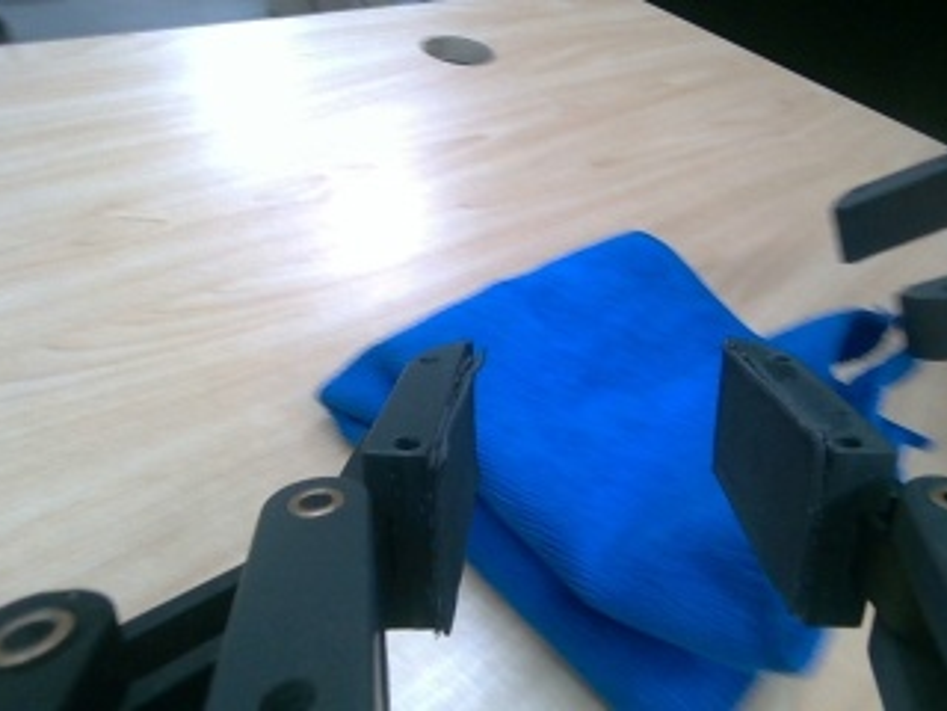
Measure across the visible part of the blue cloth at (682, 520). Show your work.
Real size: about 14.6 cm
Edges: (466, 299), (812, 653)
Apparent size = sqrt((812 - 466)^2 + (653 - 299)^2) = 495 px
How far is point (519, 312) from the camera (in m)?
0.23
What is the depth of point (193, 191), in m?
0.28
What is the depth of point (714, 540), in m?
0.16
